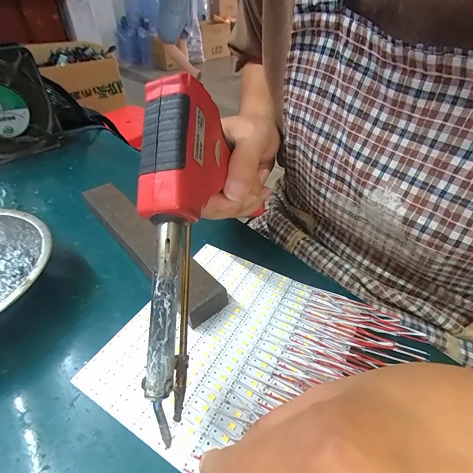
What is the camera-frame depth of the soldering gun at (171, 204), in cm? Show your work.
Edge pixels: (193, 76), (164, 444)
Actual span across the line of sight ≈ 20.3 cm
Span in pixels = √((193 − 164)² + (444 − 76)²) = 369 px
Focal length ≈ 290 px
Depth = focal length × actual span ÷ span in pixels = 290 × 20.3 ÷ 369 = 16.0 cm
